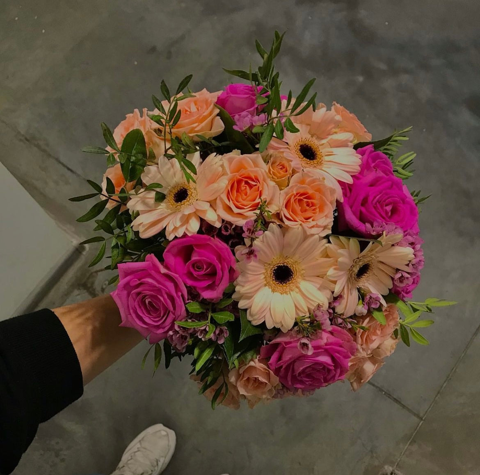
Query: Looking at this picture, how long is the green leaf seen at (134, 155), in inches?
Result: Approx. 1.7 inches.
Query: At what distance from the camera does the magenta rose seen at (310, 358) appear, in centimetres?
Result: Approx. 50.4 centimetres.
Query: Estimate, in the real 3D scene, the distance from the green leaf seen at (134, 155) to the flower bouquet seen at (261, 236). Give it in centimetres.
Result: Approx. 12.7 centimetres.
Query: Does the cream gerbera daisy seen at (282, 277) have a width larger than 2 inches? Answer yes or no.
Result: Yes.
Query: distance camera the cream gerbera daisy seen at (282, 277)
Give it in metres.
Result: Approx. 0.514 metres.
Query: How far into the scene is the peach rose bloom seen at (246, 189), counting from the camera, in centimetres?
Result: Approx. 49.4 centimetres.
